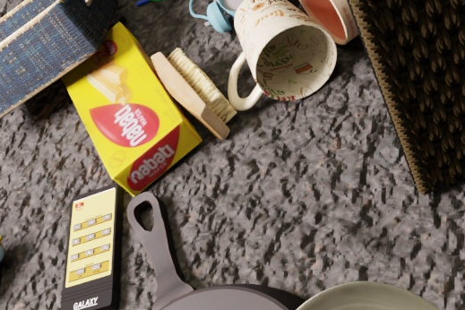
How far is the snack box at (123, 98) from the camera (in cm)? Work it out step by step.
Opposite edges: (90, 57), (165, 172)
Physical span parallel to the image plane ≈ 14.5 cm
Span in the image = sqrt((165 - 90)^2 + (172 - 57)^2) = 137 px
Focal length ≈ 820 px
Depth = focal length * physical span / span in the image = 820 * 14.5 / 137 = 86.8 cm
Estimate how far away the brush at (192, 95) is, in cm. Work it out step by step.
Opposite edges: (150, 56), (225, 138)
Physical span parallel to the image plane ≈ 11.2 cm
Span in the image = sqrt((225 - 150)^2 + (138 - 56)^2) = 111 px
Depth = focal length * physical span / span in the image = 820 * 11.2 / 111 = 82.7 cm
